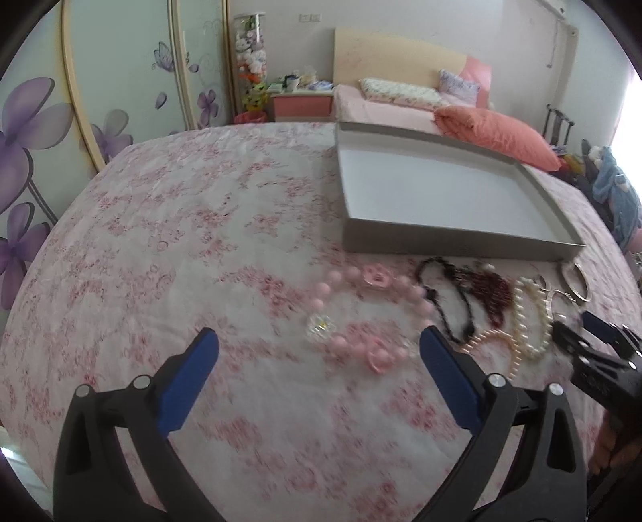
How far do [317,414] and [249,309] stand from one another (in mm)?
82

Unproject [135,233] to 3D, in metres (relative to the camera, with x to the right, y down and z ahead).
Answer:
(-0.193, -0.029, 0.204)

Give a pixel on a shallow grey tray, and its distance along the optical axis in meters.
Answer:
(450, 241), 0.179 meters

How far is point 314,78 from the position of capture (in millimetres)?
1612

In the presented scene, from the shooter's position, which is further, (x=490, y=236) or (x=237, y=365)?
(x=490, y=236)

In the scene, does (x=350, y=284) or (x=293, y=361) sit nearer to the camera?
(x=293, y=361)

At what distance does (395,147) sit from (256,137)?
8.25 inches

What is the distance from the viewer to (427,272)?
0.609ft

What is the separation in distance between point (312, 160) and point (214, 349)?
0.253m

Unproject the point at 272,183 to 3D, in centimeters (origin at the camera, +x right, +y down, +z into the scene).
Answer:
(-5.2, -8.5, 25.4)

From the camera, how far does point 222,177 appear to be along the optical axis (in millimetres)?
262

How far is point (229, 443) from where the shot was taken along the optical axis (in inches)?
4.15

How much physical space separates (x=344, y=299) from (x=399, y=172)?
0.616ft

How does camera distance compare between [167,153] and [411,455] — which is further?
[167,153]

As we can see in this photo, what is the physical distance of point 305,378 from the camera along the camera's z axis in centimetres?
13.5

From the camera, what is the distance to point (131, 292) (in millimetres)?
162

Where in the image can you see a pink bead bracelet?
(361, 313)

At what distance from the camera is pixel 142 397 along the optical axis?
2.07 inches

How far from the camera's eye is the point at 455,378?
7.3 cm
